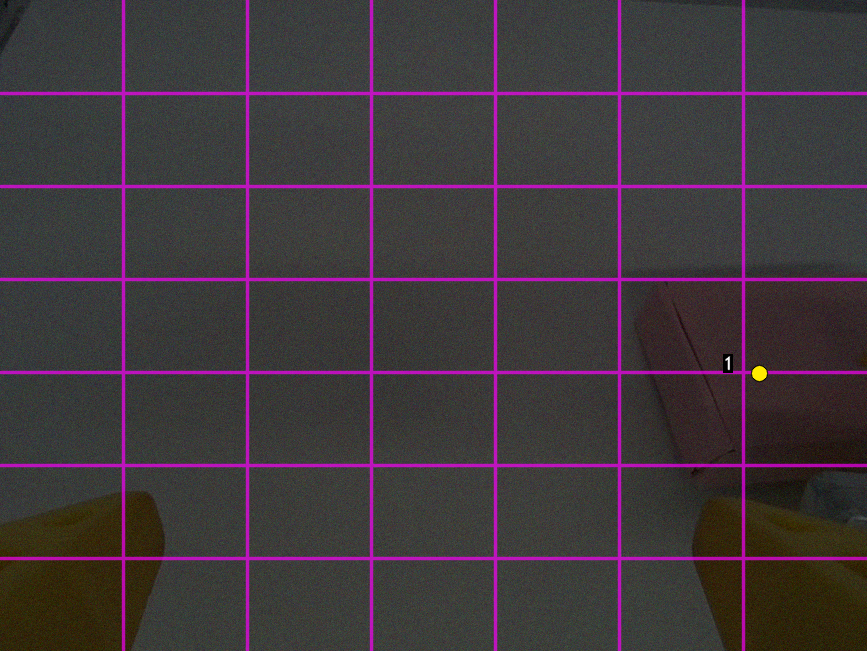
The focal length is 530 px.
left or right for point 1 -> right
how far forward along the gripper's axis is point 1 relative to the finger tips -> Point 1: 6.5 inches.
